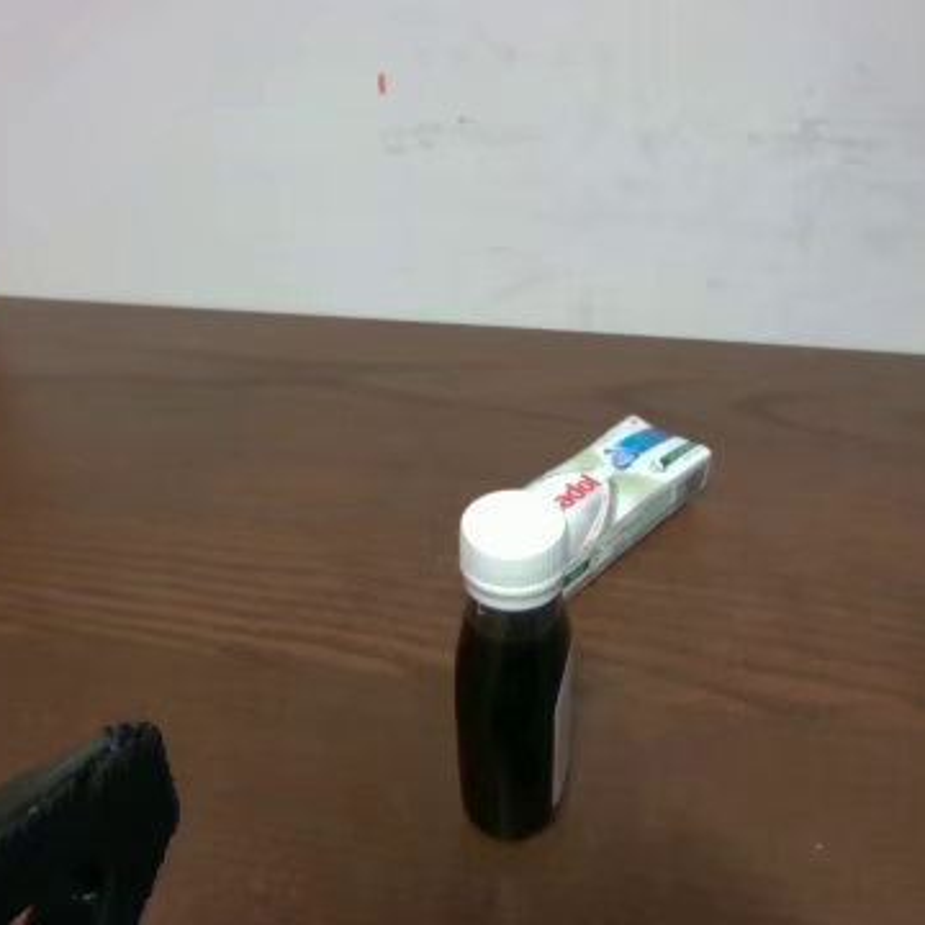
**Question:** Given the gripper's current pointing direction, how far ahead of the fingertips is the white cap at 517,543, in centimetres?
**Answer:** Approximately 12.4 centimetres.

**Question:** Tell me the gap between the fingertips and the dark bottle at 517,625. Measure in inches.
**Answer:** roughly 5.5 inches

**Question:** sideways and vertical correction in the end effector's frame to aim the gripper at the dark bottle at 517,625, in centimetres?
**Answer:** Left by 0.8 centimetres, down by 7.1 centimetres.

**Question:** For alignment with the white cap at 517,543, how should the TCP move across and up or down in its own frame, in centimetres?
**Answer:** Left by 0.7 centimetres, down by 4.7 centimetres.

